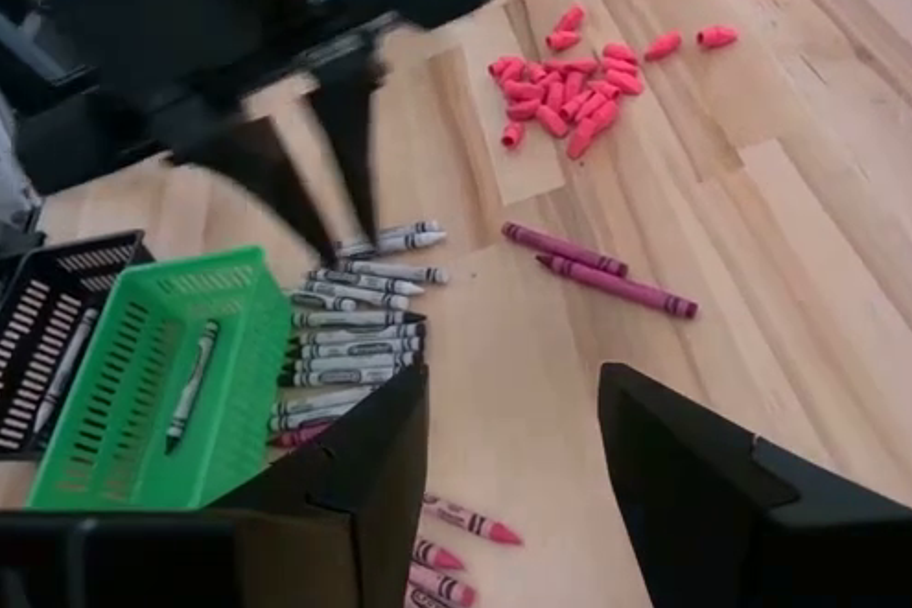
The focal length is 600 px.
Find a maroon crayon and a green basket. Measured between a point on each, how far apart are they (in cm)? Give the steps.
Maroon crayon: pixel (514, 231), depth ≈ 36.0 cm
Green basket: pixel (109, 470), depth ≈ 35.0 cm
Difference in the image plane ≈ 27.8 cm
Depth difference = 36.0 - 35.0 = 1.0 cm
Total distance = √(difference in the image plane² + depth difference²) = √(27.8² + 1.0²) = 27.8 cm
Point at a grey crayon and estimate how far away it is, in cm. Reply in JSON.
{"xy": [371, 297], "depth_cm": 36.7}
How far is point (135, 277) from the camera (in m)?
0.379
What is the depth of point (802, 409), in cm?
26.3
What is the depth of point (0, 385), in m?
0.404
